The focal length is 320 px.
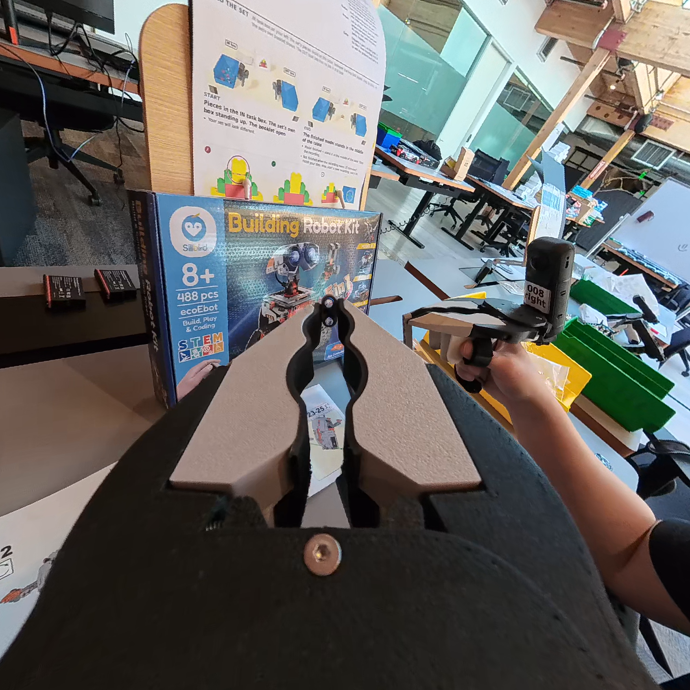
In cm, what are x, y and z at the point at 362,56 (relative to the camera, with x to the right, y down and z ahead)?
(2.3, -38.9, 41.2)

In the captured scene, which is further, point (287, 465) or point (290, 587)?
point (287, 465)

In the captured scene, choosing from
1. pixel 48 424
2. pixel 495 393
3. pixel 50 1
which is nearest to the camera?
pixel 48 424

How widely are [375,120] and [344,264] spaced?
232mm

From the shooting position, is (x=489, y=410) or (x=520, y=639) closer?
(x=520, y=639)

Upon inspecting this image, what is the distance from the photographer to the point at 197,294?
301 millimetres

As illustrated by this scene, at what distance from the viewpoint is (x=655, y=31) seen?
14.343 ft

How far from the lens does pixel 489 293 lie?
1.150m

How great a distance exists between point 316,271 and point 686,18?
720.8 centimetres

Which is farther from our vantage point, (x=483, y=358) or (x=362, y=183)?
(x=362, y=183)

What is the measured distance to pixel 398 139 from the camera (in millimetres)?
2551

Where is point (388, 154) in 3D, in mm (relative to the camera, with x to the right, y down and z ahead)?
(325, -1462, 2362)

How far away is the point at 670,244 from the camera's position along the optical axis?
2.945m

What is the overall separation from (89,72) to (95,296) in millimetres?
1143

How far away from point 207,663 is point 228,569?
10 mm

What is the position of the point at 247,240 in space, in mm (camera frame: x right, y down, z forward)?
(-101, -110, 319)

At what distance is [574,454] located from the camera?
38.2cm

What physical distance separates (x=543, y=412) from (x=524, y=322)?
11.3 cm

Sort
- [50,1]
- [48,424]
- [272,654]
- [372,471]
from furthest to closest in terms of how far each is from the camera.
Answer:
[50,1]
[48,424]
[372,471]
[272,654]

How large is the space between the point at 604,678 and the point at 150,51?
42.8 cm

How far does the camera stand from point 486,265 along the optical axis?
1.192 meters

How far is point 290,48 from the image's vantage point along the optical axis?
0.341 metres

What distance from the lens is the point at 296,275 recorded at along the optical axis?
382mm
